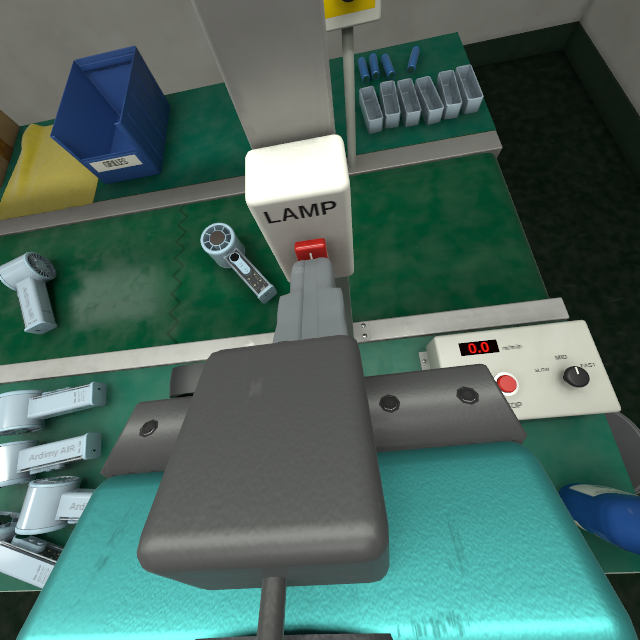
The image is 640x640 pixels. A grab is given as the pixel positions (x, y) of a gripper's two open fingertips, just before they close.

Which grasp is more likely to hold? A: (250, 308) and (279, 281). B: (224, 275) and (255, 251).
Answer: B

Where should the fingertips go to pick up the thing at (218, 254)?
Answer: [[228, 273], [253, 256]]

